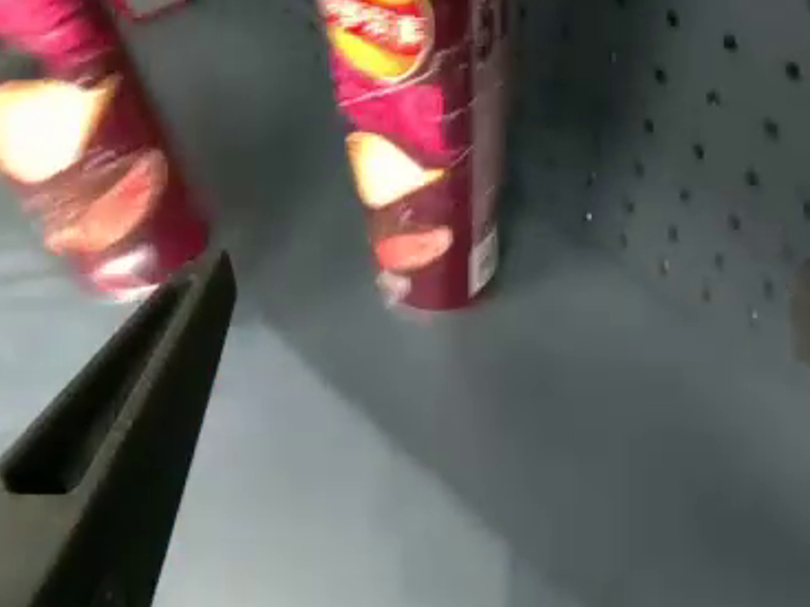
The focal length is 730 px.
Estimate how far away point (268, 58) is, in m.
0.51
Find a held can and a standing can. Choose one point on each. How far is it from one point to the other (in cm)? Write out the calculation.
Held can: at (71, 124), depth ≈ 23.2 cm
Standing can: at (413, 102), depth ≈ 26.9 cm
Gap across the image ≈ 10.8 cm
Depth gap = 26.9 - 23.2 = 3.7 cm
Straight-line distance = √(gap across the image² + depth gap²) = √(10.8² + 3.7²) = 11.4 cm
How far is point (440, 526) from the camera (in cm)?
31.0
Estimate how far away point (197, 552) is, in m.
0.30
